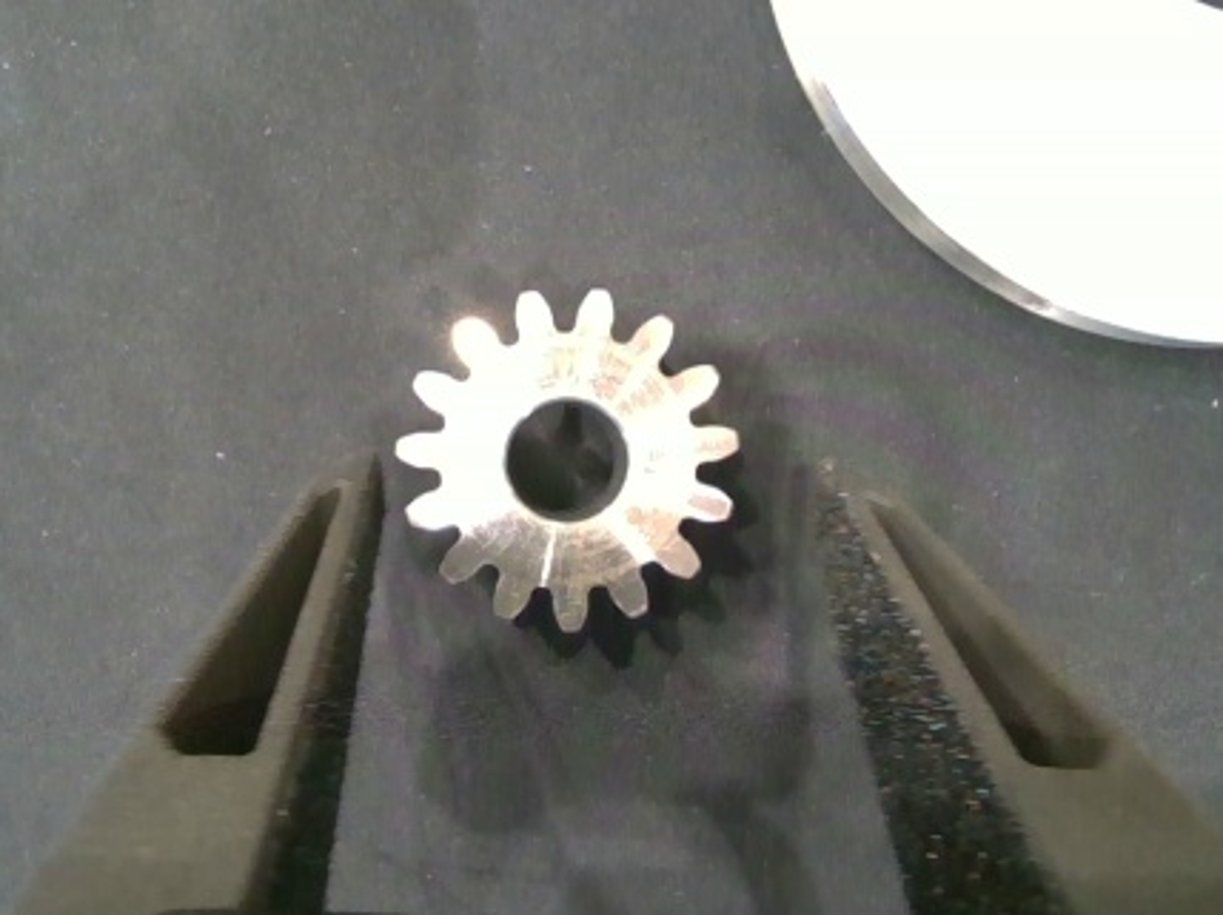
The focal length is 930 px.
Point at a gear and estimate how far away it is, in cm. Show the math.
Position in the image: (571, 545)
Edges: (406, 461), (702, 461)
Size in pixels = 702 - 406 = 296 px
Physical size ≈ 3.7 cm
Depth = focal length × physical size / size in pixels = 930 × 3.7 / 296 = 11.6 cm
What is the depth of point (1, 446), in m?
0.139
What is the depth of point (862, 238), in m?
0.136
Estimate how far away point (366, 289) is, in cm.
13.7
